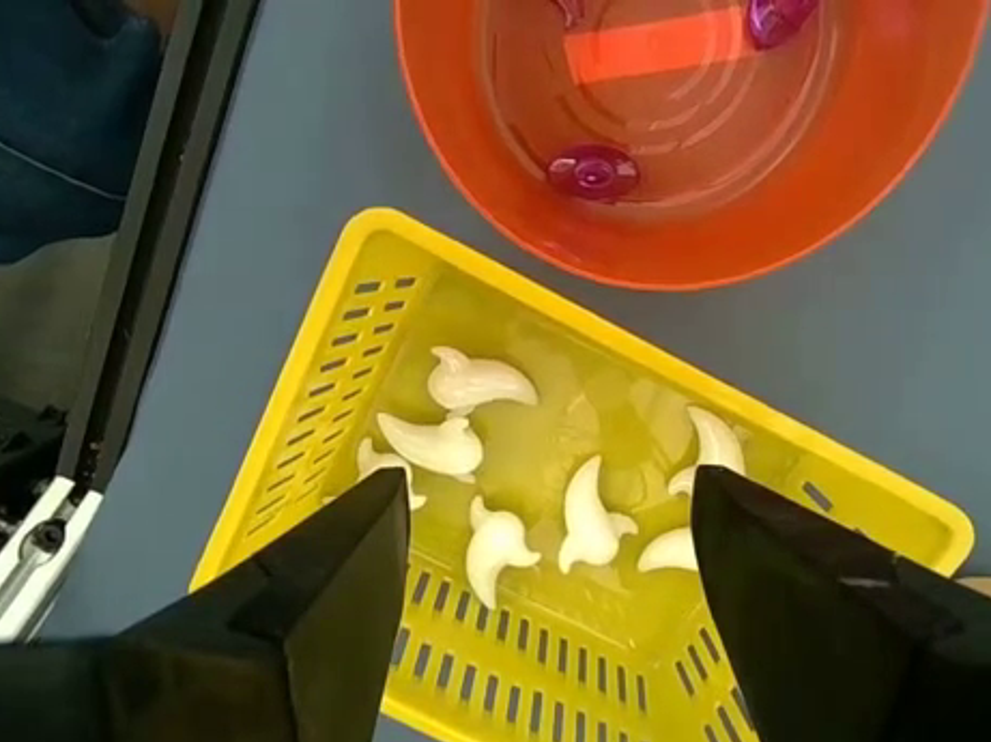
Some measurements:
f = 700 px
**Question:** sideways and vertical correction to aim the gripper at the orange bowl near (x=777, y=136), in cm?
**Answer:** 6.4 cm right and 5.3 cm up

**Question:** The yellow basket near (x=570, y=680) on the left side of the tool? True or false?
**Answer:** false

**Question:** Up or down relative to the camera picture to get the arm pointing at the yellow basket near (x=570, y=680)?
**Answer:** down

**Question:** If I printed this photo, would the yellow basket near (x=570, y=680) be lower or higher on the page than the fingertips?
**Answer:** lower

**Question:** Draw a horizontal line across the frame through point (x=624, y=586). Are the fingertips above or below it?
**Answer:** above

